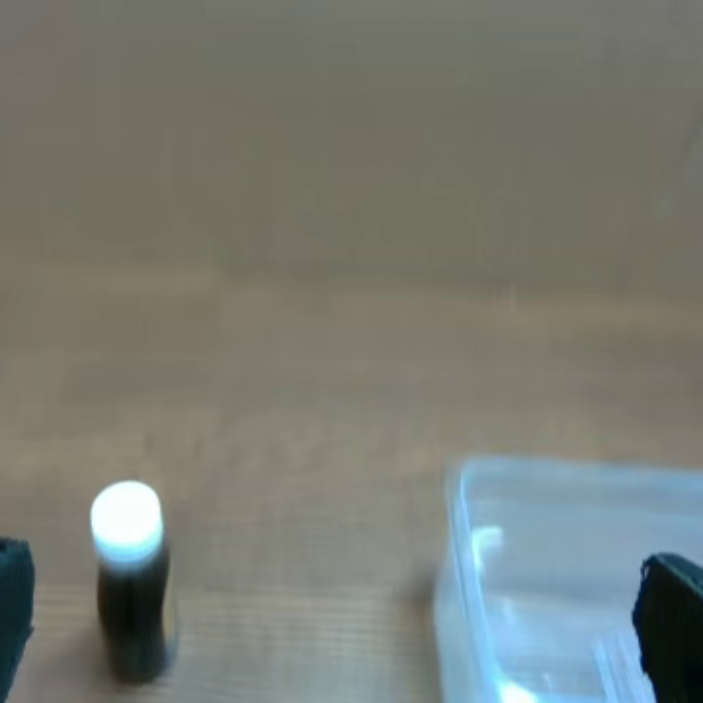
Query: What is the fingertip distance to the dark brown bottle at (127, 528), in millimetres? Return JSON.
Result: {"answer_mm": 201}
